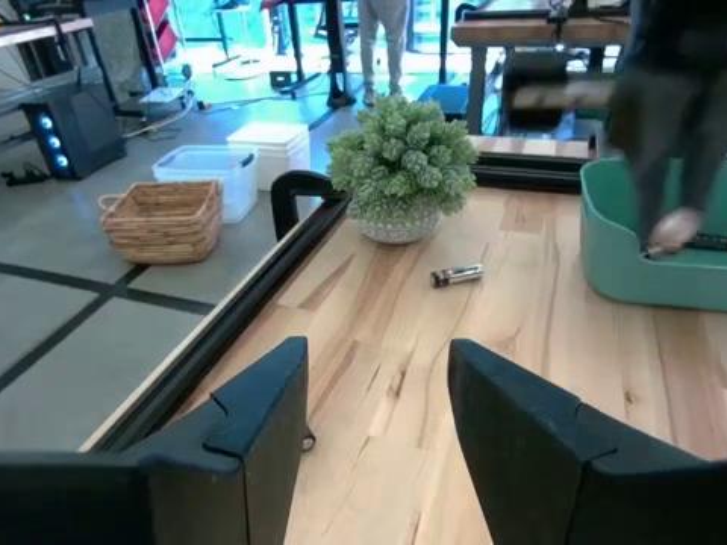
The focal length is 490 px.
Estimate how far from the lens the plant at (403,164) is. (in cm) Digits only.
45.3
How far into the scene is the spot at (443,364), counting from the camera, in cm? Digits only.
38.0
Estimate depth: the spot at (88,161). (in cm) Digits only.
301.1
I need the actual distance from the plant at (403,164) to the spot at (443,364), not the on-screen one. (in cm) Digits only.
18.6
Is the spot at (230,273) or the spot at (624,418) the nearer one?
spot at (624,418)
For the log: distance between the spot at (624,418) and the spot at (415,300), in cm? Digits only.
18.7
